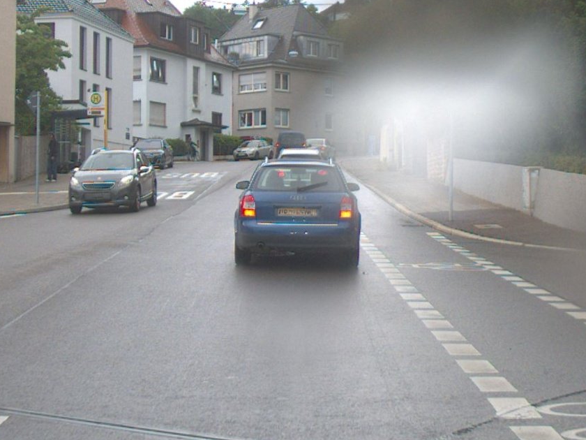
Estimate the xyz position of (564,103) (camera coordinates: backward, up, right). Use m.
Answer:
(-23.88, 2.37, 5.81)

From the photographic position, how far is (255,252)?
14.6 metres

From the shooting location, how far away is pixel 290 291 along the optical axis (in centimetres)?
1299

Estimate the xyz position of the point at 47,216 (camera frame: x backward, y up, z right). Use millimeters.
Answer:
(-27734, 79, -5993)

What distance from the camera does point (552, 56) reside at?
76.6ft

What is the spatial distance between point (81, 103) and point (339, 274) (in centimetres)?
4488

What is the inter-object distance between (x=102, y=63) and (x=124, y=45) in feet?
14.0

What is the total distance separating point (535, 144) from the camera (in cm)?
2795

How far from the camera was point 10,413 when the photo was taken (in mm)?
6820

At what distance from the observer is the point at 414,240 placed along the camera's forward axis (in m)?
20.6

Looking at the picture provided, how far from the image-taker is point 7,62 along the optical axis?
142ft

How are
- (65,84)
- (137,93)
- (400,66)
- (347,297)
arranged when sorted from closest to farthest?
(347,297) < (400,66) < (65,84) < (137,93)

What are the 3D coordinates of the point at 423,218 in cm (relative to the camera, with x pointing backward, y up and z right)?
(-2533, 3, 294)

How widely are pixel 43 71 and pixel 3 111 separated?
23.4 feet

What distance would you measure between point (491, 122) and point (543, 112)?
6456 mm

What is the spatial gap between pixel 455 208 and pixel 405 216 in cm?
127

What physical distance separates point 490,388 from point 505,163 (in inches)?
904

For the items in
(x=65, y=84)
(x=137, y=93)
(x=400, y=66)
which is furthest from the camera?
(x=137, y=93)

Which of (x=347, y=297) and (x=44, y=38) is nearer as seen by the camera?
(x=347, y=297)

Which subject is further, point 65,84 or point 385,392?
point 65,84

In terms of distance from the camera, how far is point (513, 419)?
22.4ft

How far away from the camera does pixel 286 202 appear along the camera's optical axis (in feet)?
47.5

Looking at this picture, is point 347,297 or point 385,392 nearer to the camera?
point 385,392
